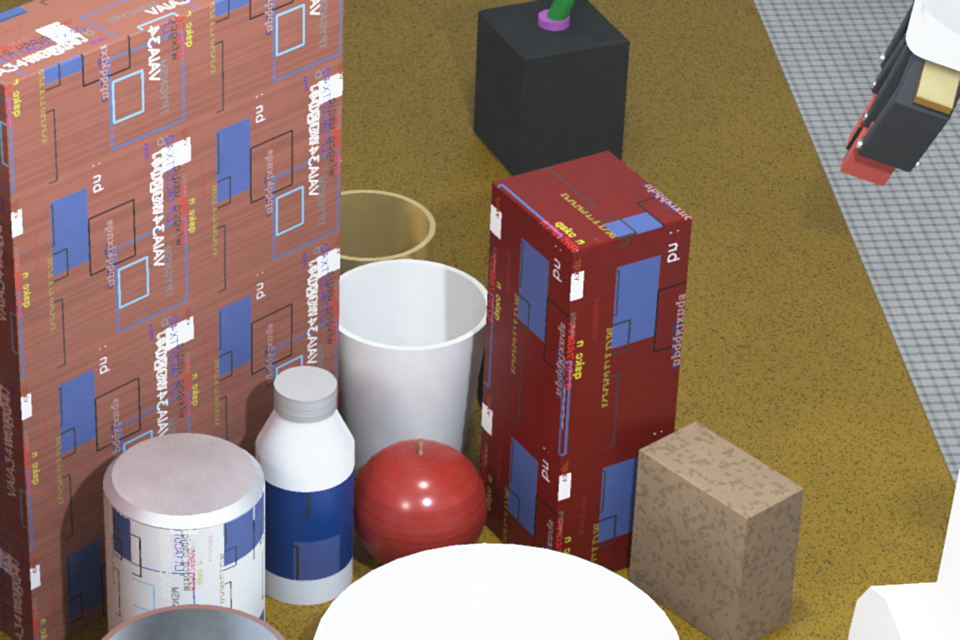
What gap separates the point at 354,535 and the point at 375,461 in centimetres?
5.9

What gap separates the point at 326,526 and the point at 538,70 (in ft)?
1.425

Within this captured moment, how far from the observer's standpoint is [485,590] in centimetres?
151.0

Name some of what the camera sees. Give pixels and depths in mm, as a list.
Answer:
- bottle [307, 490]: 1491 mm

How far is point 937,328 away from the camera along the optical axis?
308.9 centimetres

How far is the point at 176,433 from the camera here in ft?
4.777

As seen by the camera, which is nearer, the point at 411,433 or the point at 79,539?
the point at 79,539

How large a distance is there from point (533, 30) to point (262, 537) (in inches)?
20.62

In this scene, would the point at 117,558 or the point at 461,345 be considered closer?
the point at 117,558

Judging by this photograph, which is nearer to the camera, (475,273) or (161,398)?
(161,398)

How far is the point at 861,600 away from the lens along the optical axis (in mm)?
1281

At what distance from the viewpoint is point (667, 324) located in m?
1.492

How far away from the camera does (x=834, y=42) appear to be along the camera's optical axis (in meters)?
3.603

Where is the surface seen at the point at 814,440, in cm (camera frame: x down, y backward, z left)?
(6.4, -166.4, -17.9)

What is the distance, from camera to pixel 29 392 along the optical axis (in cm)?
141.0

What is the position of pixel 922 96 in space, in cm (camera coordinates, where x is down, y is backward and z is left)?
(-9.5, -131.8, -18.7)

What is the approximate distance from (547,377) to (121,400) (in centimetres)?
20.3

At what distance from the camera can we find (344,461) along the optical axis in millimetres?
1494
